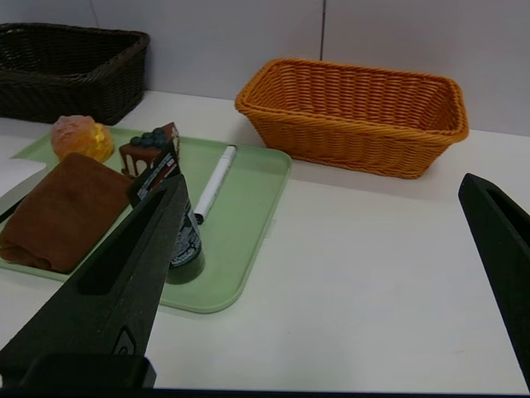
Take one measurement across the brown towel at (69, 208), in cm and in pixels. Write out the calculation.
True size ≈ 12.5 cm
Edge pixels: (24, 264), (105, 166)
Size in the image = sqrt((105 - 24)^2 + (264 - 166)^2) = 127 px
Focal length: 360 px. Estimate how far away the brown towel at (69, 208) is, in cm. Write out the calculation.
Distance = focal length * true size / size in the image = 360 * 12.5 / 127 = 35.4 cm
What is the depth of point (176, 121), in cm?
60.3
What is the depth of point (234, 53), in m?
0.610
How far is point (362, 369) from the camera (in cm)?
28.8
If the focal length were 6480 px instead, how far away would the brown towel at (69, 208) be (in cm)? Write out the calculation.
Distance = focal length * true size / size in the image = 6480 * 12.5 / 127 = 637.8 cm
